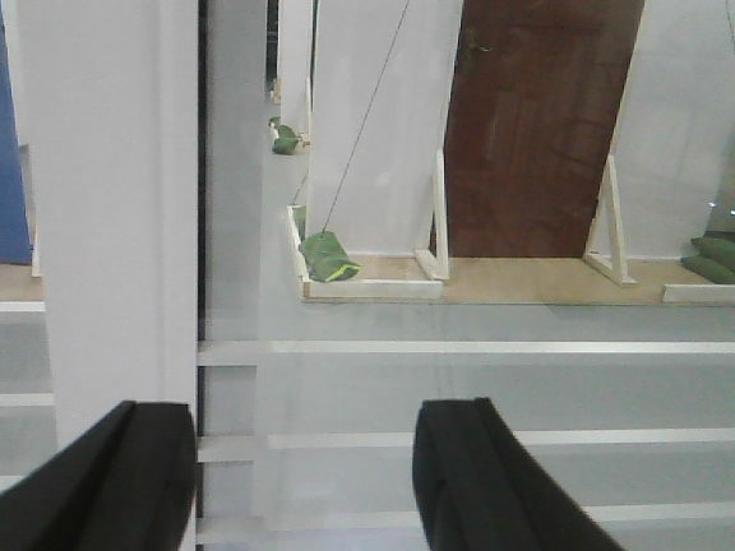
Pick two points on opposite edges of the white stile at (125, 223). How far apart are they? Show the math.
Actual span ≈ 8.0 cm
Edge pixels: (37, 223), (197, 223)
Span in pixels = 197 - 37 = 160 px
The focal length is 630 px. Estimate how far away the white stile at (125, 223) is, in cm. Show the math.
Distance = focal length × actual span / span in pixels = 630 × 8.0 / 160 = 31.5 cm
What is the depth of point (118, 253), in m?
0.334
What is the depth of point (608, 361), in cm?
39.8
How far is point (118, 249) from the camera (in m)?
0.333
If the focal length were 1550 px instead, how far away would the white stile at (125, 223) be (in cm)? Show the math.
Distance = focal length × actual span / span in pixels = 1550 × 8.0 / 160 = 77.5 cm
